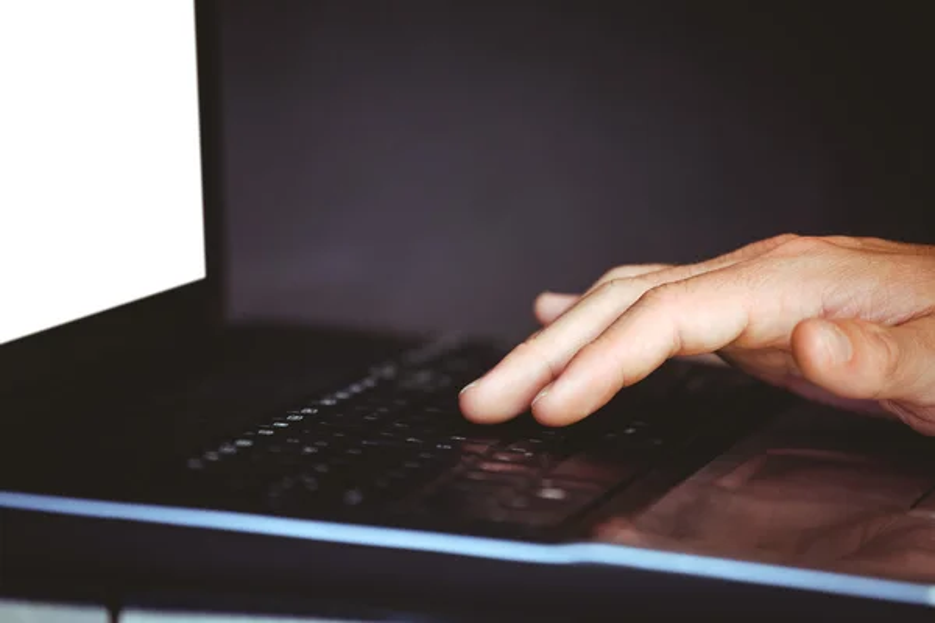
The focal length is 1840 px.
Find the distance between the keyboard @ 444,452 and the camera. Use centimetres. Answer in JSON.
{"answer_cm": 54.3}
